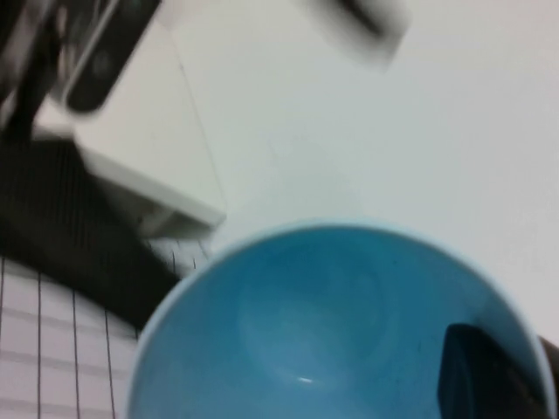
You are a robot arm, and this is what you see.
How far from the camera would you say the spot at pixel (551, 255) is? Use centimetres. Leave out the unit.
43.8

How far from the camera would you say the spot at pixel (503, 65) is? Use centimetres. Leave out the unit.
52.0

How far from the camera would you say the spot at pixel (547, 153) is? Use centimetres. Leave out the unit.
46.7

How far from the camera would you say the spot at pixel (27, 382) is? Use centimetres. Leave out the unit.
48.0

How far from the camera would you say the spot at pixel (508, 208) is? Use centimetres. Leave out the unit.
47.4

